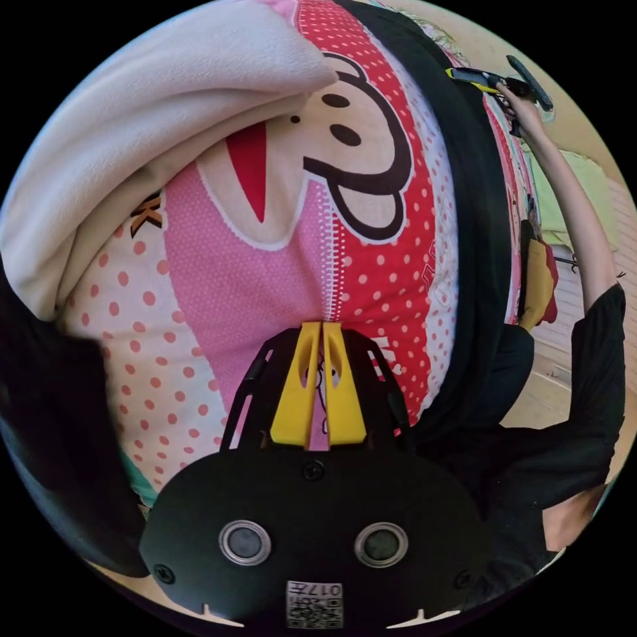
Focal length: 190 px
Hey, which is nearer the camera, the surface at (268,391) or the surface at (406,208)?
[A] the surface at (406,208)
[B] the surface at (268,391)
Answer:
[B]
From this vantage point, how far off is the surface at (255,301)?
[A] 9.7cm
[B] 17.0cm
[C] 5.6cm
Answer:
[A]
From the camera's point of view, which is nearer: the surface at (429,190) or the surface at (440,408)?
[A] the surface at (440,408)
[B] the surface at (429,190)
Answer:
[B]
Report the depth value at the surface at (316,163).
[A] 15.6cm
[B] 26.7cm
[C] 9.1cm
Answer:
[C]
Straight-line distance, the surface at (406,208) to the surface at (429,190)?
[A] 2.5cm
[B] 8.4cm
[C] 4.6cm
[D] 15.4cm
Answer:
[C]
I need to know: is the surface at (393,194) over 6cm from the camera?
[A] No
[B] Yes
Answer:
[B]
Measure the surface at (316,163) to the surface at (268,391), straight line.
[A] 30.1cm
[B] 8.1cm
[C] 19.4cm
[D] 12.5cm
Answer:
[D]
